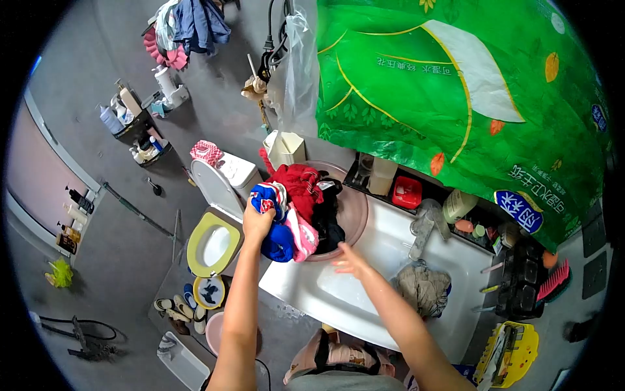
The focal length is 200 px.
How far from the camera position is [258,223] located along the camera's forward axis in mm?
433

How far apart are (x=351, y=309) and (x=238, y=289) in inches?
15.42

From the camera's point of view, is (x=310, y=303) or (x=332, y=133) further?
(x=310, y=303)

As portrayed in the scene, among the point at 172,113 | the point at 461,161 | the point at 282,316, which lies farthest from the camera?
the point at 282,316

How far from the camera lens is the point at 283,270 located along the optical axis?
63.7cm

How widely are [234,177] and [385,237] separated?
73.5cm

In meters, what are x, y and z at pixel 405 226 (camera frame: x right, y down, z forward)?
(0.343, 0.109, 0.682)

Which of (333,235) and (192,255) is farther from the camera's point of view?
(192,255)

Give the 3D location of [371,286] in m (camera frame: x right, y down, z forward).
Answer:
(0.141, 0.212, 0.430)

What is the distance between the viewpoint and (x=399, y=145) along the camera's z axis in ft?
1.107

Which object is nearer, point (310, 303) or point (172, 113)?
point (310, 303)

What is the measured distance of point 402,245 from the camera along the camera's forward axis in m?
0.690

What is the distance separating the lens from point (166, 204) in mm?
1252

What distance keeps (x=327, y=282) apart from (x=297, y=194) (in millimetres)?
372

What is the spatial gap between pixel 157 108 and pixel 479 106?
1.163 metres

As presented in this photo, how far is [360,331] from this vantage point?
0.505 meters

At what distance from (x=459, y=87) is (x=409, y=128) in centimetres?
11.6

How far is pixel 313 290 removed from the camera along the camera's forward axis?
62.3cm

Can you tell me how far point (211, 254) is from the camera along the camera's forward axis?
123.0 cm

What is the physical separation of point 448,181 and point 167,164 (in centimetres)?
141.0

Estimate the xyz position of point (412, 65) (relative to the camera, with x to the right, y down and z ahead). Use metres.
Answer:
(0.137, -0.179, 0.204)

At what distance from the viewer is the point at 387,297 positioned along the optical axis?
1.275 ft

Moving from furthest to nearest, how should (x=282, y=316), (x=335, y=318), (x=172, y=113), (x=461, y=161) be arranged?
(x=282, y=316) > (x=172, y=113) > (x=335, y=318) > (x=461, y=161)
